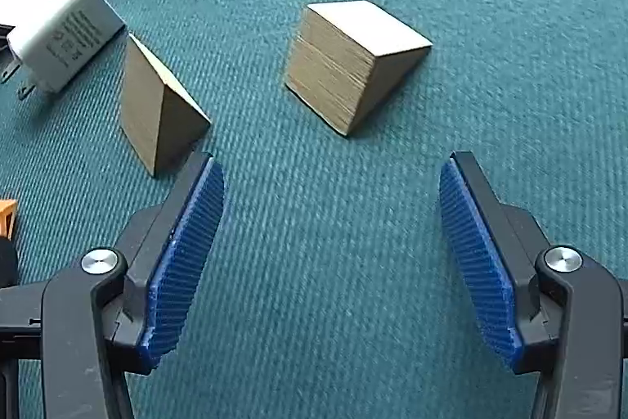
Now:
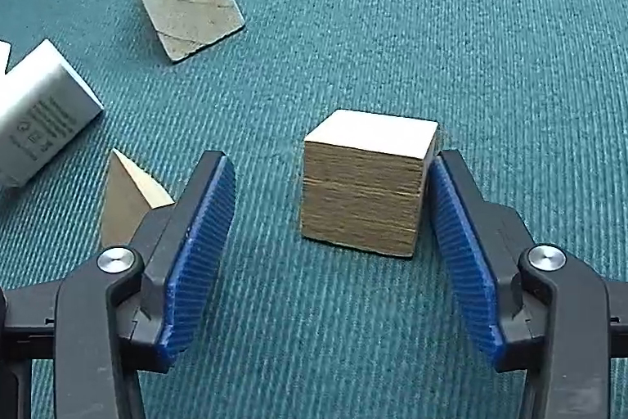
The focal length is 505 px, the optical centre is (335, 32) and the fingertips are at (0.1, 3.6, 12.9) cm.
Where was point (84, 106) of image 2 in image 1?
[109, 21]
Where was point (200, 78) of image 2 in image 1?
out of view
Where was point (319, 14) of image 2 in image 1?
out of view
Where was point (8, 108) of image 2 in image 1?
[45, 22]
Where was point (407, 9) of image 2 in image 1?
out of view
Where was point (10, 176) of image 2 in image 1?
[48, 82]
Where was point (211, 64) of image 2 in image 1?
out of view
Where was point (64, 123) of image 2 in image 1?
[91, 34]
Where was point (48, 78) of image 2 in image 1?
out of view
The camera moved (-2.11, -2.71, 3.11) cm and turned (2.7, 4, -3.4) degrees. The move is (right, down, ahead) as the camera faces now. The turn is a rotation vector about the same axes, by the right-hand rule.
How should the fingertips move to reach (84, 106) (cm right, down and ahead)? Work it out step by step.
Same point in image 1: (109, 21)
Lens distortion: too large to triangulate
Depth by eye ≈ 15.5 cm
Right of the camera ≈ -8.5 cm
Down from the camera ≈ 2.5 cm
From the fingertips = (right, down, depth) − fingertips = (-8.5, 2.5, 15.5) − (0.1, 3.6, 12.9) = (-8.6, -1.1, 2.6) cm
Is that point where the fingertips would close? no
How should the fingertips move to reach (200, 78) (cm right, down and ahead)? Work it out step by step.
Same point in image 1: out of view, so can't triangulate
Depth by eye ≈ 16.6 cm
Right of the camera ≈ -4.6 cm
Down from the camera ≈ 1.6 cm
From the fingertips = (right, down, depth) − fingertips = (-4.6, 1.6, 16.6) − (0.1, 3.6, 12.9) = (-4.7, -2.0, 3.7) cm
Is that point where the fingertips would close? no
